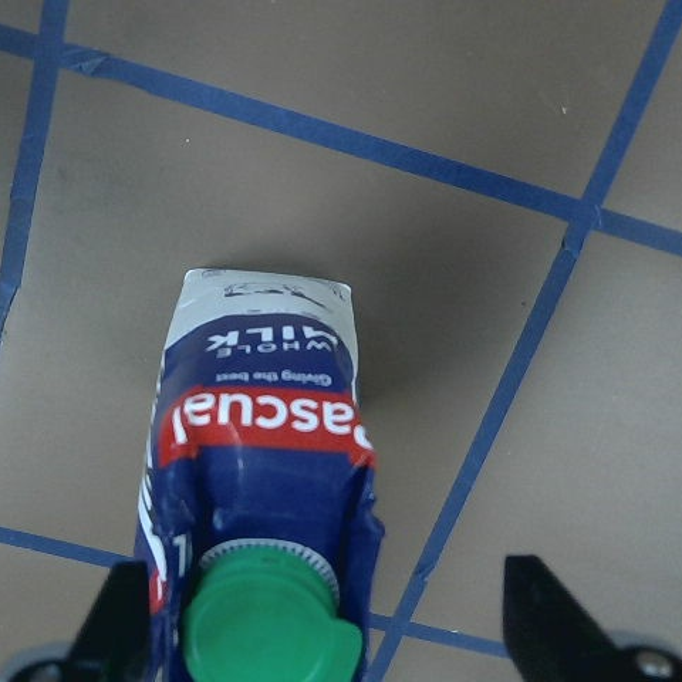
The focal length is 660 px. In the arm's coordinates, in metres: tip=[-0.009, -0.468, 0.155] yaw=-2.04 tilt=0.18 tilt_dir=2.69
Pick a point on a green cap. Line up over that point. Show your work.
Green cap: at (260, 621)
Spot straight below the gripper: (322, 578)
Error right in the picture ≈ -0.015 m
Error up in the picture ≈ 0.014 m, ignoring height (the point only appears below the landing spot because of the viewpoint)
Picture right, in the arm's axes = (cos(yaw), sin(yaw)) = (cos(-2.04), sin(-2.04)) = (-0.452, -0.892)
Picture up, in the arm's axes = (-sin(yaw), cos(yaw)) = (0.892, -0.452)
Move = error right × picture right + error up × picture up = -0.015 × (-0.452, -0.892) + 0.014 × (0.892, -0.452) = (0.019, 0.007) m
Goal = tip + move = (-0.009, -0.468) + (0.019, 0.007) = (0.010, -0.461) m
Length of the move = √(0.019² + 0.007²) = 0.02025 m
Already lined up (within 0.02 m)? 0.02025 ≥ 0.02, so no
